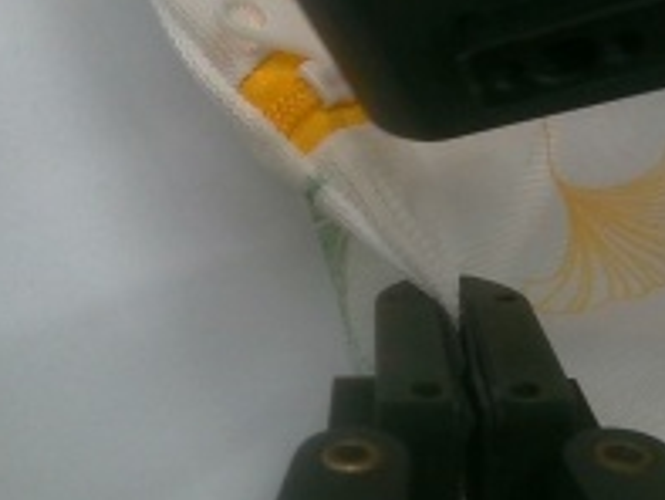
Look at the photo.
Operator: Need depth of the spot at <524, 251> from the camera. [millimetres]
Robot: 126
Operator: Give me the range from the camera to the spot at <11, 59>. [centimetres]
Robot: 13
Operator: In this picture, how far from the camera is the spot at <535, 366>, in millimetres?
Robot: 80
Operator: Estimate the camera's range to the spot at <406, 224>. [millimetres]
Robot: 101
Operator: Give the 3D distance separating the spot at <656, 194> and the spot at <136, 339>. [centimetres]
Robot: 11
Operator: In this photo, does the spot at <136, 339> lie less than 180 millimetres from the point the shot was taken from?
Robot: yes
